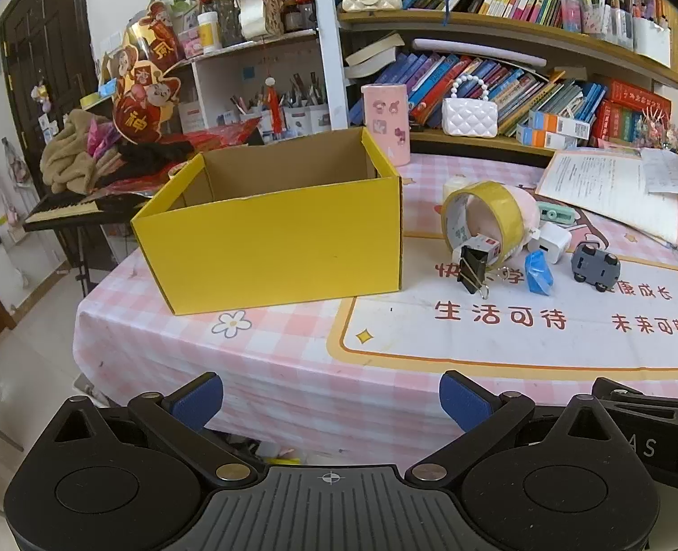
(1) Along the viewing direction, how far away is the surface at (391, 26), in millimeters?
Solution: 633 millimeters
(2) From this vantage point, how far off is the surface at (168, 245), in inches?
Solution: 11.1 inches
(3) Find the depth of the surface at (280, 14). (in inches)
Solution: 24.6 inches
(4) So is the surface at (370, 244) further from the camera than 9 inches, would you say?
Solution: yes
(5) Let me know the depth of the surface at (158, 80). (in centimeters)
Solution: 70.5 centimeters
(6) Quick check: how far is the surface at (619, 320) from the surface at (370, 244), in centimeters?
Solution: 28.2 centimeters
